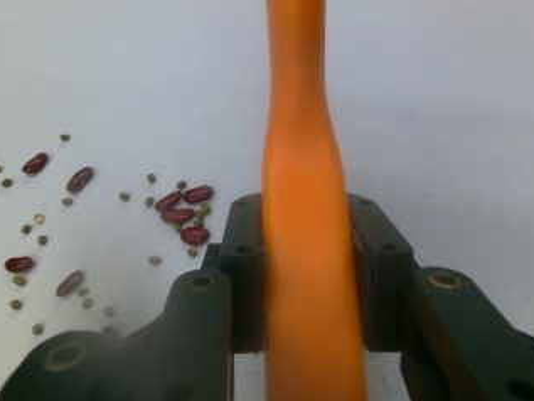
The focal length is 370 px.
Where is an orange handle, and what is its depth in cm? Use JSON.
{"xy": [314, 349], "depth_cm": 7.2}
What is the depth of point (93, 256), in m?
0.19
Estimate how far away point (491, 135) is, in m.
0.18
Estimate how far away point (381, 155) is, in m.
0.19
